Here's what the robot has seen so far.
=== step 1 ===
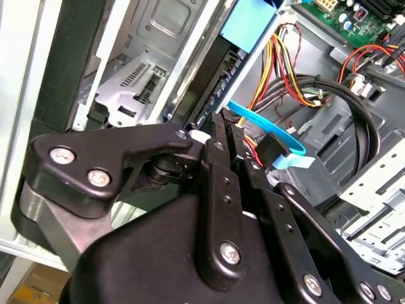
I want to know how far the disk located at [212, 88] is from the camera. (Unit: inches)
6.4
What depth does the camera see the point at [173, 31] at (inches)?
11.0
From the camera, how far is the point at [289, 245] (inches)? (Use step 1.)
3.0
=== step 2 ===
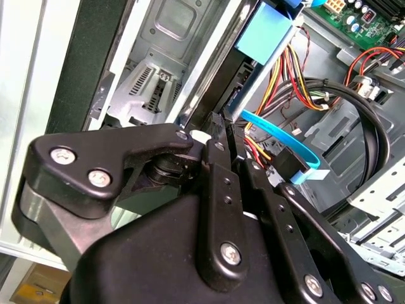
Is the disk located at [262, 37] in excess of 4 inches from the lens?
yes
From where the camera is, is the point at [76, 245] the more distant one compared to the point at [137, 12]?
no
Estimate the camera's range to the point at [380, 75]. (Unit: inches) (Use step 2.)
10.2
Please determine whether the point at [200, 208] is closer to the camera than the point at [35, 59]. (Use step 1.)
yes
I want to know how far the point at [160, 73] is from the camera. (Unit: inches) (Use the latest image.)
10.9
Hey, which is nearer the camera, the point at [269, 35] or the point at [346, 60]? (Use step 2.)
point at [269, 35]
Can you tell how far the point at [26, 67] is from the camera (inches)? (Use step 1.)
12.0
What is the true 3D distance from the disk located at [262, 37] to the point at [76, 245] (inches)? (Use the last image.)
5.2
